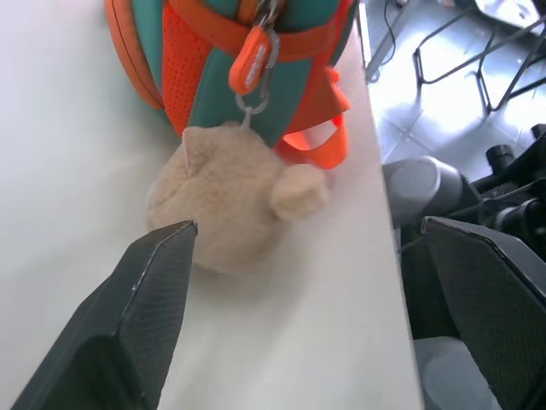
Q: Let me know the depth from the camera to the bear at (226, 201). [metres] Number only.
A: 0.153
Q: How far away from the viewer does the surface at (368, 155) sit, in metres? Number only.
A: 0.305
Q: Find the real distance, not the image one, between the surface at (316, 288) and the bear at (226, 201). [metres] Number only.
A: 0.105
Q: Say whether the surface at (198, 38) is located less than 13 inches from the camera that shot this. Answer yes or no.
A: yes
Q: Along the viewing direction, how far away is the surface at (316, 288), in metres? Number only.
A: 0.226
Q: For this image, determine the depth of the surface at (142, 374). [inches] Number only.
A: 2.5
